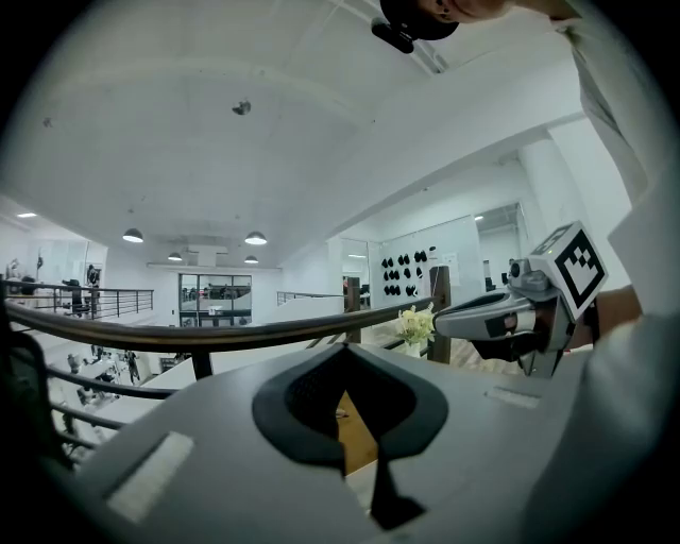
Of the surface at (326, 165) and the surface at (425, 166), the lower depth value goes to the surface at (425, 166).
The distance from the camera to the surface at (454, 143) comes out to 1.1 m.
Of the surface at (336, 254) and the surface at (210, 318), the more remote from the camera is the surface at (210, 318).
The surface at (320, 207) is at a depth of 3.1 m.
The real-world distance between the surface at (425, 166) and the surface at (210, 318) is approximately 7.1 m.
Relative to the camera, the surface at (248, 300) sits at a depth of 5.4 m.
